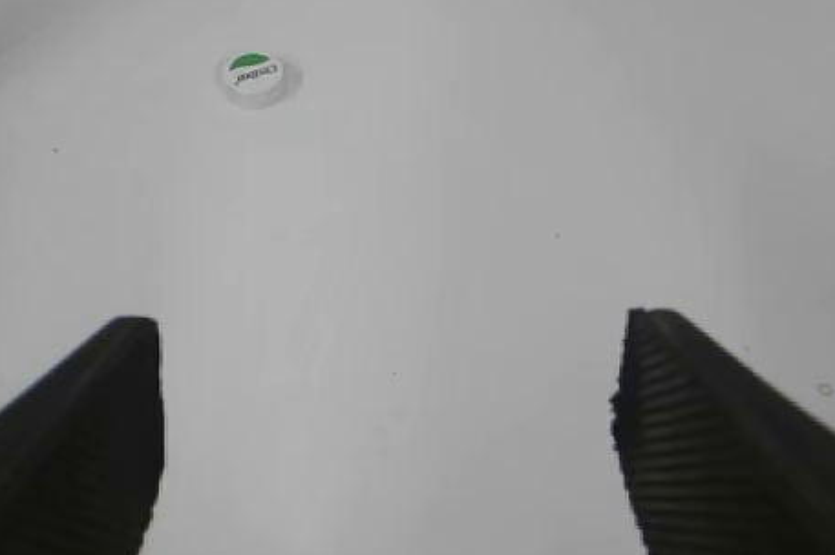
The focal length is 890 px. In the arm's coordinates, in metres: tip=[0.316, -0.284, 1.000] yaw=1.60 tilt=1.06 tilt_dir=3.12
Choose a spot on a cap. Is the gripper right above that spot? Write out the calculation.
Cap: at (254, 77)
Where the gripper would land: below the image
Error right in the image: about -0.046 m
Error up in the image: about 0.262 m
Image right, in the arm's axes = (cos(yaw), sin(yaw)) = (cos(1.60), sin(1.60)) = (-0.029, 1.000)
Image up, in the arm's axes = (-sin(yaw), cos(yaw)) = (-1.000, -0.029)
Move = error right * image right + error up * image up = -0.046 * (-0.029, 1.000) + 0.262 * (-1.000, -0.029) = (-0.261, -0.054) m
Target = tip + move = (0.316, -0.284) + (-0.261, -0.054) = (0.055, -0.338) m
Length of the move = sqrt((-0.261)^2 + (-0.054)^2) = 0.267 m
Lined up (within 0.02 m)? 0.267 >= 0.02, so no
